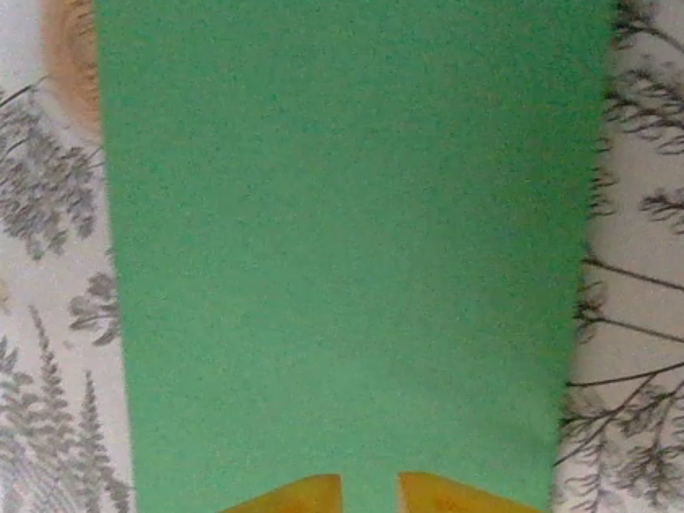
In terms of distance to the camera, between point [216, 270] and point [361, 122] the larger belongs to point [216, 270].
Straight-line distance, point [216, 270] to point [242, 17]: 50 mm.
Taking depth into account, point [572, 78] and point [649, 455] are 57 mm apart.
Measured from the camera, point [683, 372] is 88 mm away.
Point [649, 455] lies at roughly 94 mm from the camera.
Point [242, 17] is at a depth of 112 mm.
Point [649, 468] is at a depth of 94 mm.
The estimated depth of point [572, 78] from the camera is 87 mm.
